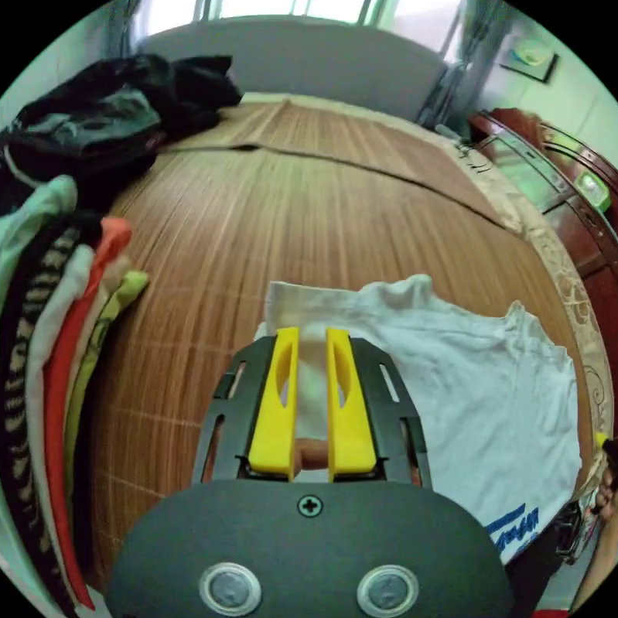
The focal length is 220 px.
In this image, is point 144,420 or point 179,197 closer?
point 144,420

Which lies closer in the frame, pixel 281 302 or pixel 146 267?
pixel 281 302

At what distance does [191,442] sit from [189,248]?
26.0 centimetres

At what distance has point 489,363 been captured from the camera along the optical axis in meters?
0.274

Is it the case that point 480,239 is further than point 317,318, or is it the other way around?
point 480,239

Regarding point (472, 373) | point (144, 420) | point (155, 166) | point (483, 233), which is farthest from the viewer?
point (483, 233)

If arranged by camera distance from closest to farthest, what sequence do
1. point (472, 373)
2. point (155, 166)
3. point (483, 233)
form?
point (472, 373) → point (155, 166) → point (483, 233)

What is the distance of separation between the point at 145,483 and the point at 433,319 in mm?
418

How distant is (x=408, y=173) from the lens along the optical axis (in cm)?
56.4

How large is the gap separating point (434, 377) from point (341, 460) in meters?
0.250

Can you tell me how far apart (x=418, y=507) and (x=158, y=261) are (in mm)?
369

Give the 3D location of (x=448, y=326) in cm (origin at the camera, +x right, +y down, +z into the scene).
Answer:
(21.1, 2.2, 29.0)

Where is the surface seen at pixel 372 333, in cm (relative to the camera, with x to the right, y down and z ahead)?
(7.4, 2.8, 24.8)

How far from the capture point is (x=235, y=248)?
30.4 cm

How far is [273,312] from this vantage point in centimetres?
21.6

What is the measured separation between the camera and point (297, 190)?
1.325 feet

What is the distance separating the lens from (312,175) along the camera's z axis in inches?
17.58

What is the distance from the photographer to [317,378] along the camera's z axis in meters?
0.213

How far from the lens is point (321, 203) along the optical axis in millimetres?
396

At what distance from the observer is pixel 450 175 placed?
0.702 m

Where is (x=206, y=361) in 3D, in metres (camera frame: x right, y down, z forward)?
(-0.112, 0.055, 0.218)

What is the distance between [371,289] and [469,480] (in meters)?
0.294

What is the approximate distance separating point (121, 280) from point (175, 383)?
0.149 m
